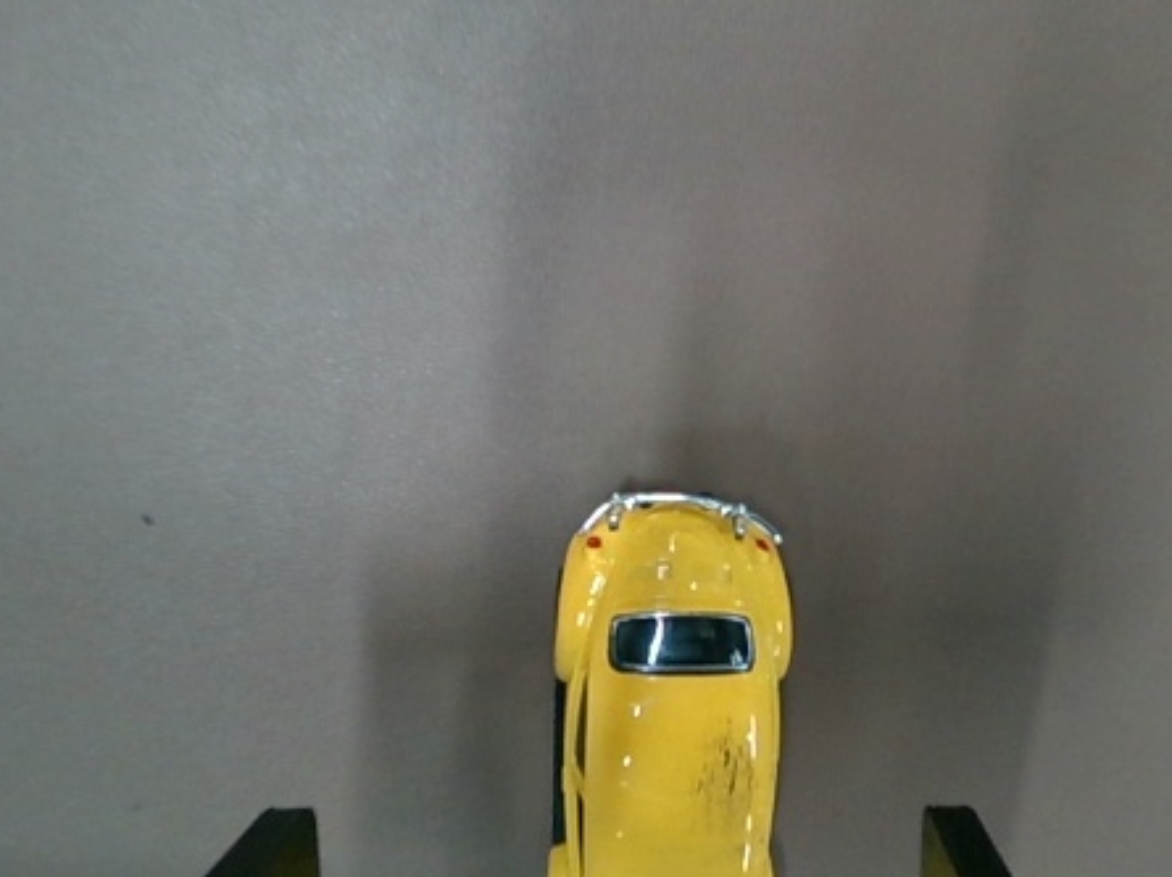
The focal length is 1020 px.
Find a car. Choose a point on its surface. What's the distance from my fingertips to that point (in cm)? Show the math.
Where the fingertips would meet: at (623, 826), depth ≈ 16.4 cm
Car: at (675, 638), depth ≈ 17.4 cm
Forward = object depth − fingertip depth = 17.4 − 16.4 = 1.0 cm
Right of the fingertips ≈ 0.8 cm
Down from the fingertips ≈ -2.9 cm
Total distance = √(forward² + right² + down²) = √(1.0² + 0.8² + (-2.9)²) = 3.2 cm
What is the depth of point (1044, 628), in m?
0.21
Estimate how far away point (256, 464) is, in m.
0.19
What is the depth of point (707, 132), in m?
0.19
